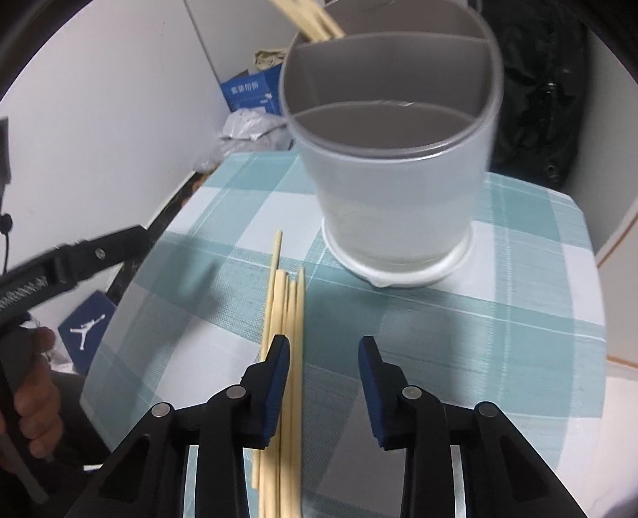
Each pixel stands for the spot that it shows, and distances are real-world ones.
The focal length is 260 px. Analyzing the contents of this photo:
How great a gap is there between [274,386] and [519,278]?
17.9 centimetres

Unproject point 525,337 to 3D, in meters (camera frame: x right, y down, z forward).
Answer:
(0.135, 0.049, 0.123)

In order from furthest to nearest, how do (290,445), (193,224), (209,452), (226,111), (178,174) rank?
(226,111)
(178,174)
(193,224)
(290,445)
(209,452)

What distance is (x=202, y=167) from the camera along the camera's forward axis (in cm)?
105.4

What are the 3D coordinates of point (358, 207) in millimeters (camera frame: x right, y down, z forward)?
(19, -24, 119)

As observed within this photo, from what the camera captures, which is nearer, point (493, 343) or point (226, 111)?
point (493, 343)

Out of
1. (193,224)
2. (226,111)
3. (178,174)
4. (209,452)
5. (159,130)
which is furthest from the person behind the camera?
(226,111)

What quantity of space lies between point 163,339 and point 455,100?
0.267m

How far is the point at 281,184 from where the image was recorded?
0.874 feet

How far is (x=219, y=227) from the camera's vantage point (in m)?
0.247

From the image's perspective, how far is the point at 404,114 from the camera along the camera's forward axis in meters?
0.096

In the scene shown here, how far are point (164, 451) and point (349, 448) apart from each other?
0.345 feet

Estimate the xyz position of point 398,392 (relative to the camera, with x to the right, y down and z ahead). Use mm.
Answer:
(27, 45, 76)

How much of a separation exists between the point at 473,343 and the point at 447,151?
4.57 inches

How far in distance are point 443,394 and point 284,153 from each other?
11.90 inches

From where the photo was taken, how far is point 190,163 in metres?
1.058

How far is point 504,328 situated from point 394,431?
12.1cm

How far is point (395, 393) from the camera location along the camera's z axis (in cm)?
7.6

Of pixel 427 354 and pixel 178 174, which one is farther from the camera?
pixel 178 174

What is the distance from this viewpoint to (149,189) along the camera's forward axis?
899 mm

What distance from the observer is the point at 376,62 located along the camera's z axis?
0.356 ft

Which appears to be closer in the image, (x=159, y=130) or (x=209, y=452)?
(x=209, y=452)

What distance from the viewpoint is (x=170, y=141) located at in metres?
0.921
